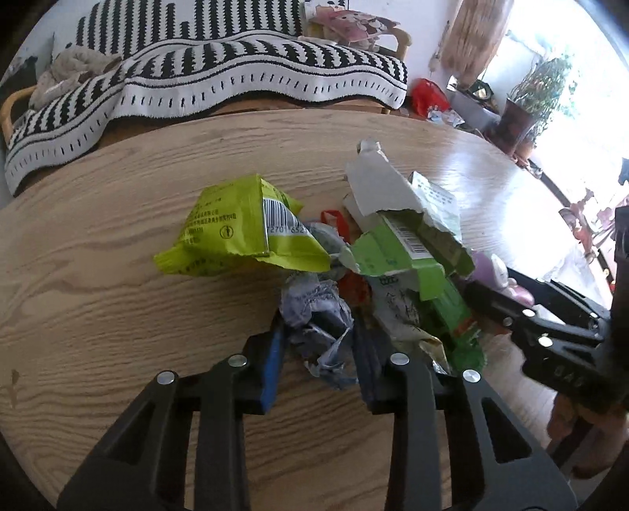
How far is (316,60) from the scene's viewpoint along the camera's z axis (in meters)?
0.61

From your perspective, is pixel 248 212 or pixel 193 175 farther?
pixel 193 175

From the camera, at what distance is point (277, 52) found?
0.55 meters

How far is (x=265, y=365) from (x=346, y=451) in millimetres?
74

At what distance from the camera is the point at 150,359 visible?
103 mm

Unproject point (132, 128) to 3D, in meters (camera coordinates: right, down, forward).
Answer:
(-0.525, -0.361, 0.472)

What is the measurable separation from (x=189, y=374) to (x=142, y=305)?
0.05m

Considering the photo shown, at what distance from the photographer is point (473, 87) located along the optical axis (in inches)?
64.62

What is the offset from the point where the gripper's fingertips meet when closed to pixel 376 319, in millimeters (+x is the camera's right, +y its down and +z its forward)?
(35, 2, 2)

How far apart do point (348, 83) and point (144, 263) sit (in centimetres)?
89.0

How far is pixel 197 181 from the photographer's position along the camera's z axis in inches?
7.30

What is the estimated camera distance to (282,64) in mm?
576

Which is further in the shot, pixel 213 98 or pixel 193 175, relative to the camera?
pixel 213 98

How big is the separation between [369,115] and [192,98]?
1.740 ft

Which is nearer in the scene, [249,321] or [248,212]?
[248,212]

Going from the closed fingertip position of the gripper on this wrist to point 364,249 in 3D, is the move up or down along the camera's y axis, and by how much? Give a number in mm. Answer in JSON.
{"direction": "up", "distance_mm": 37}

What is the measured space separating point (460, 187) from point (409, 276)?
0.21 metres

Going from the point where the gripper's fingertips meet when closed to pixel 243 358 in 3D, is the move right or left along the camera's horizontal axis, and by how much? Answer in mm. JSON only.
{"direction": "left", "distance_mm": 25}

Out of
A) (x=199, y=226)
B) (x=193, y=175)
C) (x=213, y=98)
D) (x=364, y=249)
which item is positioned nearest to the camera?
(x=199, y=226)

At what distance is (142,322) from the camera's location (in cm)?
11.3

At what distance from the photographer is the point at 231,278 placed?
0.14 metres

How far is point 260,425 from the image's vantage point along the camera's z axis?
96 mm

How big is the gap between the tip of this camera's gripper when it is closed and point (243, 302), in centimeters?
4.2

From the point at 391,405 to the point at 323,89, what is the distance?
2.908 ft

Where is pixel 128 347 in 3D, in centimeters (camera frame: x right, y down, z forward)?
(-10.9, 5.4, 10.2)

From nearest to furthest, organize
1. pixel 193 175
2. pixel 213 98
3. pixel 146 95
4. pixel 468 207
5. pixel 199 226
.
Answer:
1. pixel 199 226
2. pixel 193 175
3. pixel 468 207
4. pixel 146 95
5. pixel 213 98

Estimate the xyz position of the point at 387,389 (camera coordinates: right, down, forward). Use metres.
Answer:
(0.023, 0.043, 0.067)
